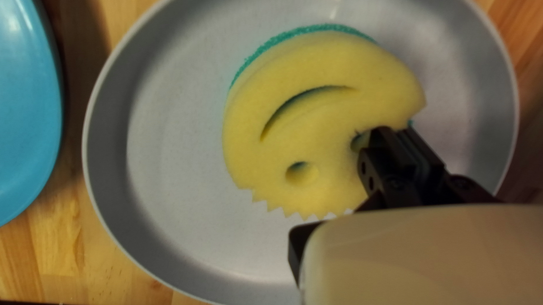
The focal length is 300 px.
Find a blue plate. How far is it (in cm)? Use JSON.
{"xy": [31, 98], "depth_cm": 16.3}
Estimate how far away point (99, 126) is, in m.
0.160
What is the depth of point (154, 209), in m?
0.210
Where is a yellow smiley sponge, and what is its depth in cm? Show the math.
Position in the image: (323, 88)
Opposite edges: (260, 200), (364, 36)
Size in pixels = sqrt((364 - 260)^2 + (200 - 36)^2) = 194 px
True size: about 9.7 cm
Distance = focal length * true size / size in pixels = 300 * 9.7 / 194 = 15.0 cm
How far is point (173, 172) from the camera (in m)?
0.195
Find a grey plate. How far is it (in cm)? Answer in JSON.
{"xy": [202, 237], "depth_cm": 22.6}
